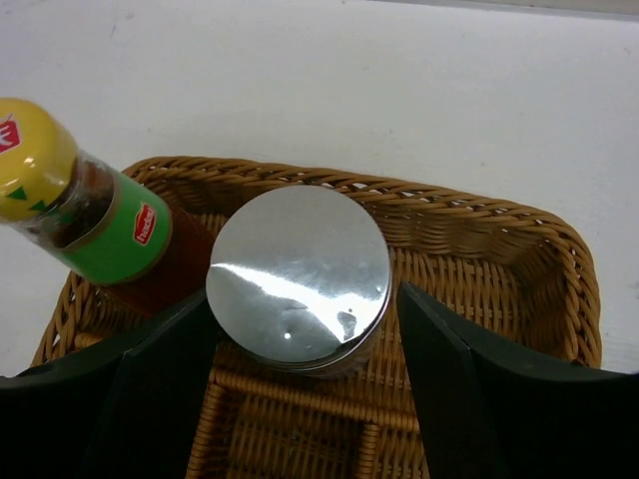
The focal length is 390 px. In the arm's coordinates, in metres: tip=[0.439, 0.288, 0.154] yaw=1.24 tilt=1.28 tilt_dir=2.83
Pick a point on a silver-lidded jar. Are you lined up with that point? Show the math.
Silver-lidded jar: pixel (298, 274)
Where the gripper would land if lowered vertically: (308, 293)
Error right in the picture ≈ 0.001 m
Error up in the picture ≈ -0.004 m
Picture right, in the arm's axes = (cos(yaw), sin(yaw)) = (cos(1.24), sin(1.24)) = (0.325, 0.946)
Picture up, in the arm's axes = (-sin(yaw), cos(yaw)) = (-0.946, 0.325)
Move = error right * picture right + error up * picture up = 0.001 * (0.325, 0.946) + (-0.004) * (-0.946, 0.325) = (0.004, 0.000) m
New position = tip + move = (0.439, 0.288) + (0.004, 0.000) = (0.443, 0.288) m
Length of the move = sqrt(0.004^2 + 0.000^2) = 0.004 m
Lined up (within 0.02 m)? 0.004 < 0.02, so yes
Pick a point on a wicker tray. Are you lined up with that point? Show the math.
Wicker tray: pixel (479, 230)
Where the gripper would land if lowered vertically: (308, 293)
Error right in the picture ≈ 0.094 m
Error up in the picture ≈ 0.057 m
Picture right, in the arm's axes = (cos(yaw), sin(yaw)) = (cos(1.24), sin(1.24)) = (0.325, 0.946)
Picture up, in the arm's axes = (-sin(yaw), cos(yaw)) = (-0.946, 0.325)
Move = error right * picture right + error up * picture up = 0.094 * (0.325, 0.946) + 0.057 * (-0.946, 0.325) = (-0.023, 0.107) m
New position = tip + move = (0.439, 0.288) + (-0.023, 0.107) = (0.416, 0.395) m
Length of the move = sqrt((-0.023)^2 + 0.107^2) = 0.109 m
Lined up (within 0.02 m)? 0.109 >= 0.02, so no
